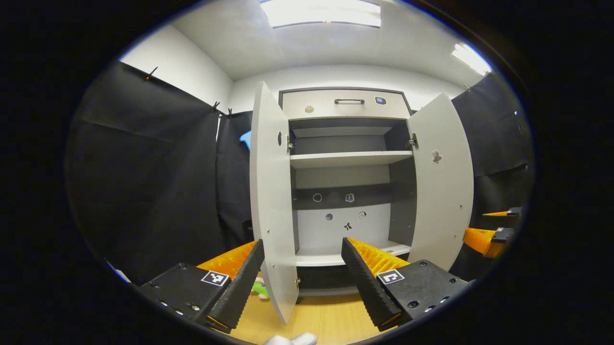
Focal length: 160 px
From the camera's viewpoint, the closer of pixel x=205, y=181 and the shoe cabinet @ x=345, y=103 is the shoe cabinet @ x=345, y=103.
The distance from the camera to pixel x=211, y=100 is 127 centimetres.
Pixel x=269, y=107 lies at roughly 30 centimetres from the camera.
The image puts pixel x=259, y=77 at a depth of 154 centimetres.
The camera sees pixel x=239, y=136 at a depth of 90 centimetres.
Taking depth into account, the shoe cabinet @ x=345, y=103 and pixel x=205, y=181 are 91 centimetres apart.
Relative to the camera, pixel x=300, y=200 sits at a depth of 67 centimetres.
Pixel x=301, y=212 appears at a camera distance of 66 centimetres.
